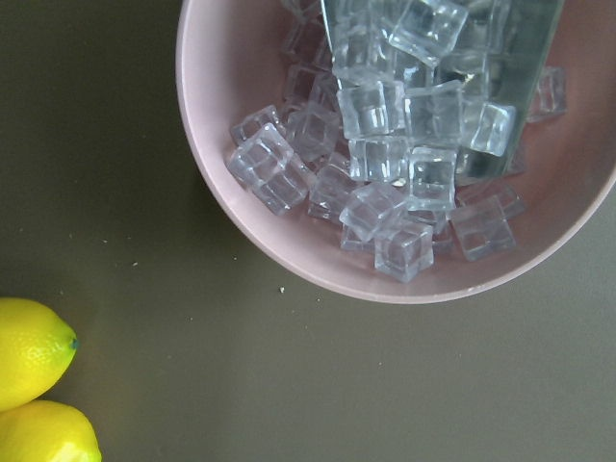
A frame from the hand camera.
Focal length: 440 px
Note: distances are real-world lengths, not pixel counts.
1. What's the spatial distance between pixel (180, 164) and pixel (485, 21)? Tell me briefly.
Roughly 19.6 centimetres in a straight line.
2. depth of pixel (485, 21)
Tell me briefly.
About 19.6 centimetres.
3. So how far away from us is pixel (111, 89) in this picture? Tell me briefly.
Around 28.7 centimetres.
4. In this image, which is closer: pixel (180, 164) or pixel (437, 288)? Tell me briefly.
pixel (437, 288)
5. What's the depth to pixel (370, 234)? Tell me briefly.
Approximately 22.2 centimetres.
